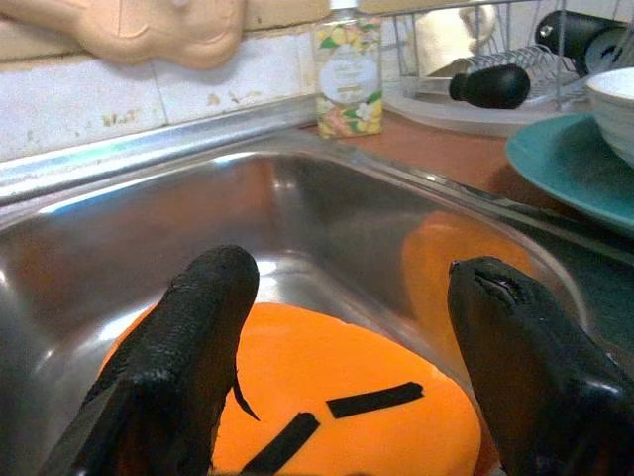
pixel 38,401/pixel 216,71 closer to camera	Pixel 38,401
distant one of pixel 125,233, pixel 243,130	Pixel 243,130
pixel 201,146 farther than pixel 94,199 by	0.08 meters
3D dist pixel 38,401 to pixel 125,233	0.16 meters
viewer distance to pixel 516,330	0.07 meters
